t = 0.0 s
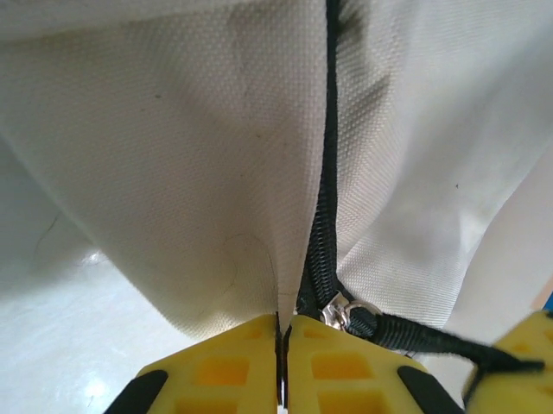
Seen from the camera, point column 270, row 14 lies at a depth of 6.7 cm.
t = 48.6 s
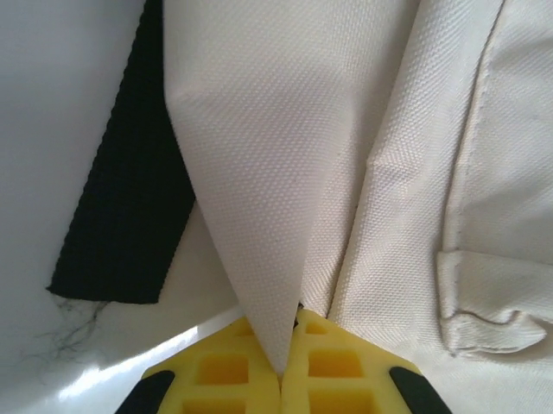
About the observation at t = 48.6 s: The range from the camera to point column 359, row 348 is 7.1 cm.
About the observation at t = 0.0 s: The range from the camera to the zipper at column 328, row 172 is 8.5 cm.
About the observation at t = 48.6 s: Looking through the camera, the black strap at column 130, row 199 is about 8.1 cm away.
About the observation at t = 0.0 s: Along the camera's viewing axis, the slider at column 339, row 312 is 10.3 cm out.
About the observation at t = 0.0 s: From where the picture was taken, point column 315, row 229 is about 9.1 cm away.
